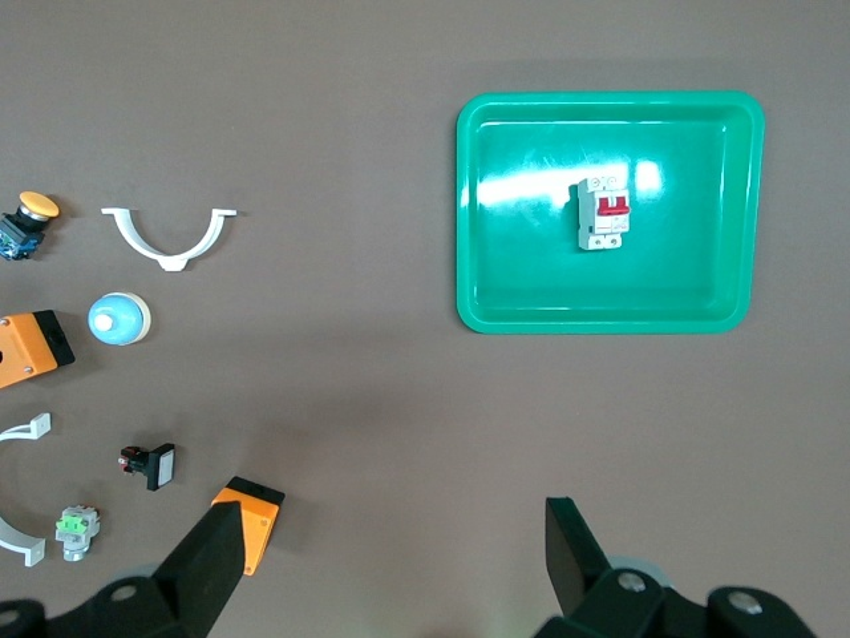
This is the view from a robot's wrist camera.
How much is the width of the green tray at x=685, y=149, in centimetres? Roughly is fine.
about 33 cm
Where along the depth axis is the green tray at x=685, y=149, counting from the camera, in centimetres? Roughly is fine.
about 58 cm
